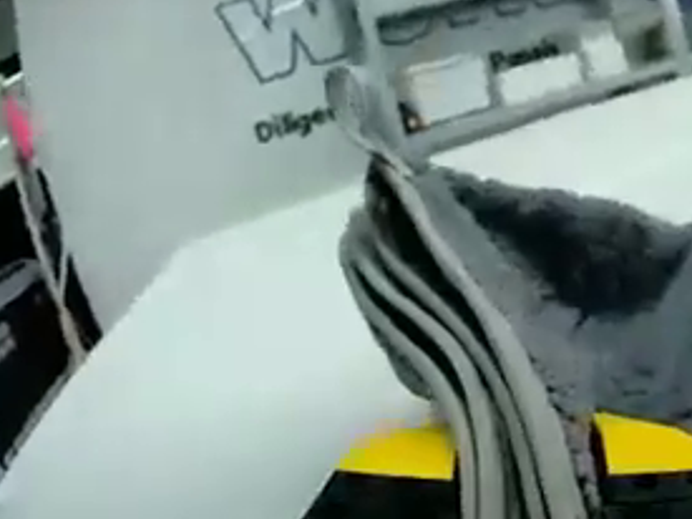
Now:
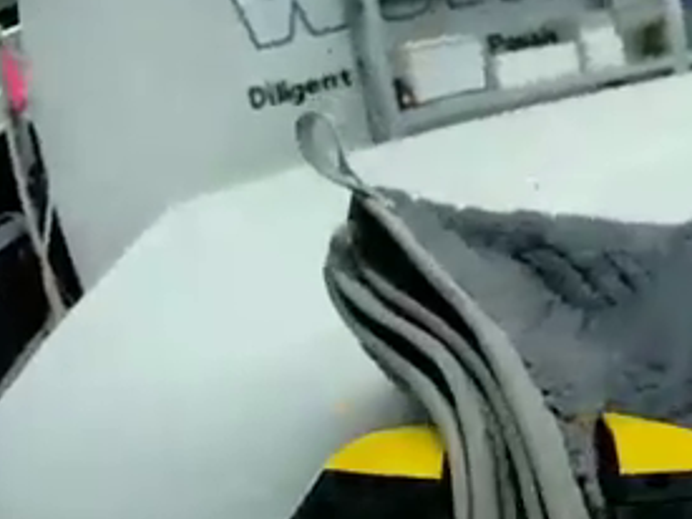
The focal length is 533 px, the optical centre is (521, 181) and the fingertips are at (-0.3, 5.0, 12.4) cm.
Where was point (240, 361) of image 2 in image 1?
[256, 396]
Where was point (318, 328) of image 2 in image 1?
[332, 357]
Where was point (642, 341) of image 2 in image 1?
[632, 345]
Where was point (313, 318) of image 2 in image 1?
[327, 346]
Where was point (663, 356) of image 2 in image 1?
[651, 361]
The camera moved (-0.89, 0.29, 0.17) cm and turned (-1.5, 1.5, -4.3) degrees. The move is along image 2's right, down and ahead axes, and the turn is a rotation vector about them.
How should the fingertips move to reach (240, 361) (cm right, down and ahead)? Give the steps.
Same point in image 1: (256, 396)
Lens distortion: too large to triangulate
Depth by eye ≈ 26.0 cm
Right of the camera ≈ -16.0 cm
Down from the camera ≈ 10.2 cm
From the fingertips = (right, down, depth) - fingertips = (-16.0, 10.2, 26.0) - (-0.3, 5.0, 12.4) = (-15.7, 5.2, 13.6) cm
Between the fingers? no
